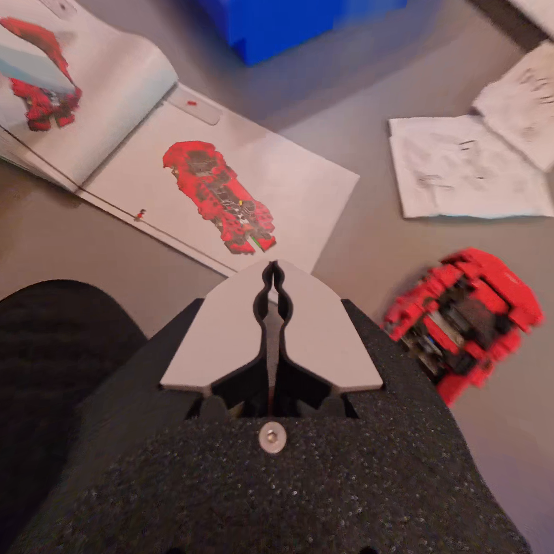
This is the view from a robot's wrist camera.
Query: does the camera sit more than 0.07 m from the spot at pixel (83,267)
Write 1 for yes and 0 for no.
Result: 1
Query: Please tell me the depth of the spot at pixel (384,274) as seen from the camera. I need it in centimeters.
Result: approximately 18.4 cm
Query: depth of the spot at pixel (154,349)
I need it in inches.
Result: approximately 2.9 in
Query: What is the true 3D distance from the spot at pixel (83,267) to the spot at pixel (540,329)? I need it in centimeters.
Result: approximately 35.3 cm
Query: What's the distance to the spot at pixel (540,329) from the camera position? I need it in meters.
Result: approximately 0.184 m
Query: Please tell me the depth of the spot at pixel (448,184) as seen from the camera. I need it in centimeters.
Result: approximately 19.5 cm
